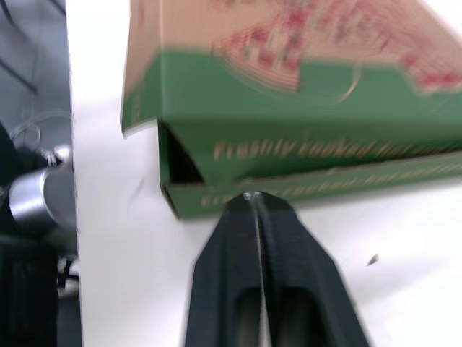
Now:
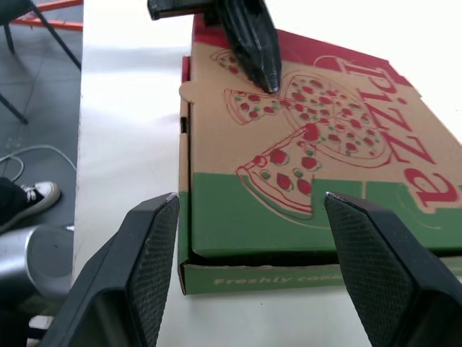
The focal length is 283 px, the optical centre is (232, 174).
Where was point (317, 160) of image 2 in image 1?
[306, 40]
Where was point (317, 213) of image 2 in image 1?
[306, 87]
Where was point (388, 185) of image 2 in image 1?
[384, 66]
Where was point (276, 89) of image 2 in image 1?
out of view
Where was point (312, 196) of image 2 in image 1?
[300, 72]
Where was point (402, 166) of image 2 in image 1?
[400, 50]
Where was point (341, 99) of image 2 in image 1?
out of view
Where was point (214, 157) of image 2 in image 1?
[185, 31]
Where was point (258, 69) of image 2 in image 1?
out of view
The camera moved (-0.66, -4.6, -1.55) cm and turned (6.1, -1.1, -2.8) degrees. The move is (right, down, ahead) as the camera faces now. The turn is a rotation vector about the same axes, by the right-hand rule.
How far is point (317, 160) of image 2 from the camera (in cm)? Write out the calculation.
Same point in image 1: (306, 40)
Lens distortion: small
With the camera's turn undone = (306, 40) rotated by (-6.1, 1.1, 2.8) degrees = (314, 78)
Disparity in y = 78 - 160 = -82 px
Pixels from centre = 78 - 174 = -96 px
Depth = (focal length · move down - pixels from centre · move ahead) / disparity = (283 · (-4.6) - (-96) · (-1.55)) / (-82) = (-1301.8 - 148.8) / (-82) = -1450.6 / (-82) = 17.7 cm
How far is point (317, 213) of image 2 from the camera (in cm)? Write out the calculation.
Same point in image 1: (306, 87)
Lens distortion: small
With the camera's turn undone = (306, 87) rotated by (-6.1, 1.1, 2.8) degrees = (313, 122)
Disparity in y = 122 - 213 = -91 px
Pixels from centre = 122 - 174 = -52 px
Depth = (focal length · move down - pixels from centre · move ahead) / disparity = (283 · (-4.6) - (-52) · (-1.55)) / (-91) = (-1301.8 - 80.6) / (-91) = -1382.4 / (-91) = 15.2 cm
